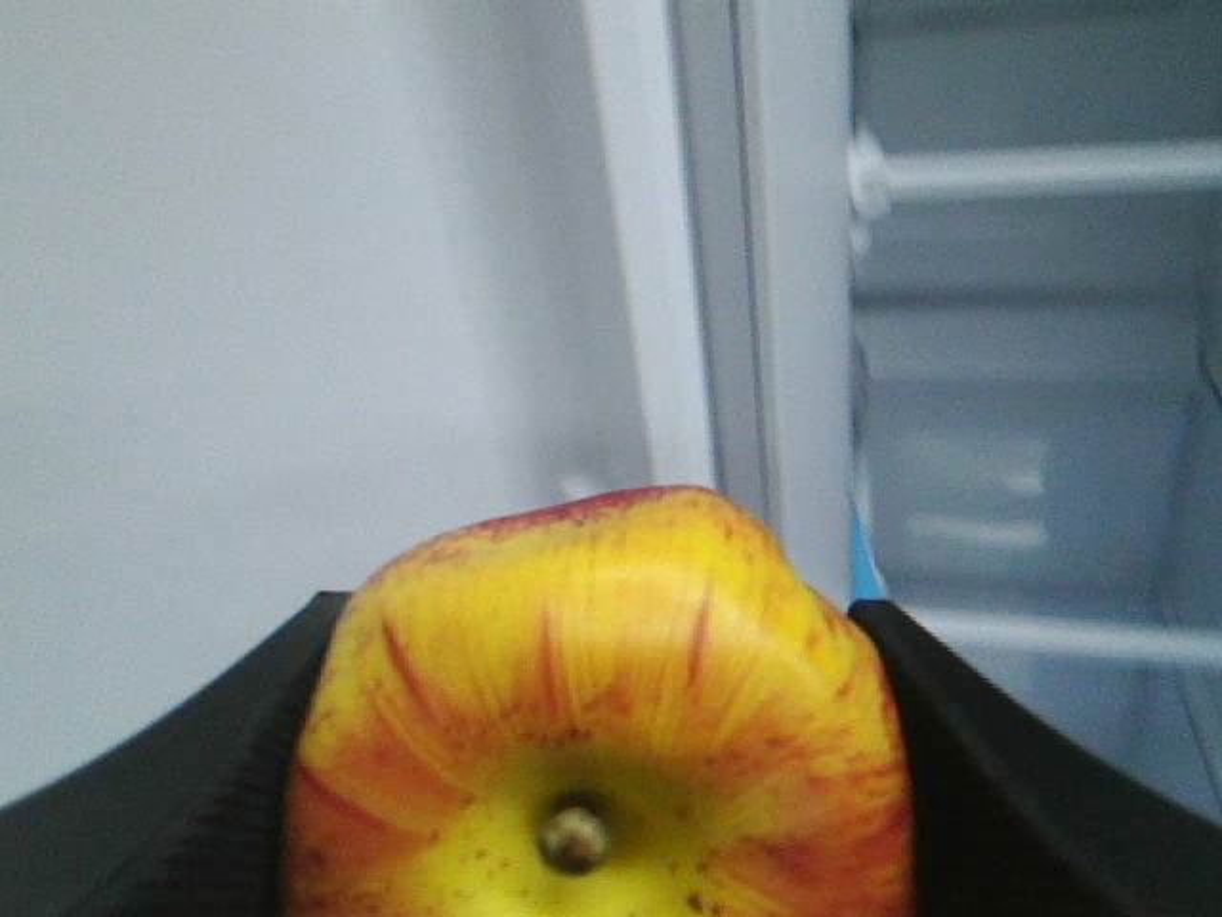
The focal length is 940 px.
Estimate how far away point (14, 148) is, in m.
0.195
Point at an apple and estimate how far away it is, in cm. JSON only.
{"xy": [592, 707], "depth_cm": 8.6}
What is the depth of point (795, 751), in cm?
8.3
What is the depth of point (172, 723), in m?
0.084
